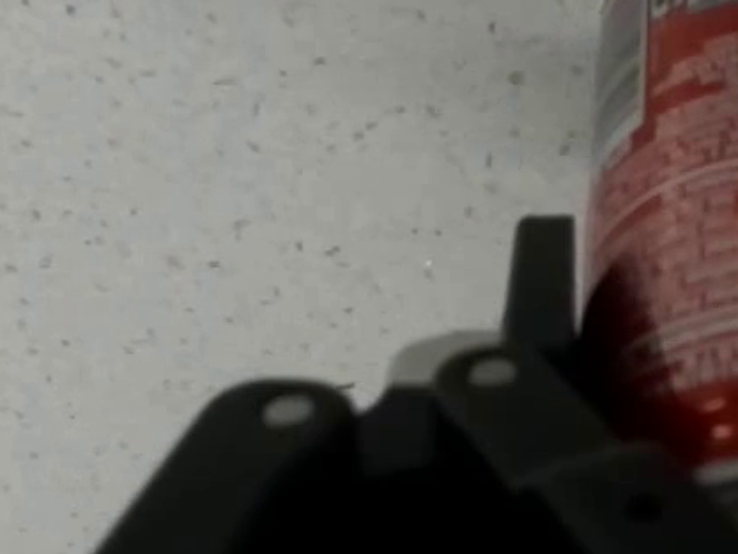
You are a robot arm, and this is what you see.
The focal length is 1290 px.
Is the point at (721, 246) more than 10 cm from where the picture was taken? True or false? true
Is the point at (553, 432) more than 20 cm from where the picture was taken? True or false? false
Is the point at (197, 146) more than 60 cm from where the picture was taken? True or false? false
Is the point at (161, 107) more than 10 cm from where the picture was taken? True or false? true
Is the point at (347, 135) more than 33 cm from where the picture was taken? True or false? false
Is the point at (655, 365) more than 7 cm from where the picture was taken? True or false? true
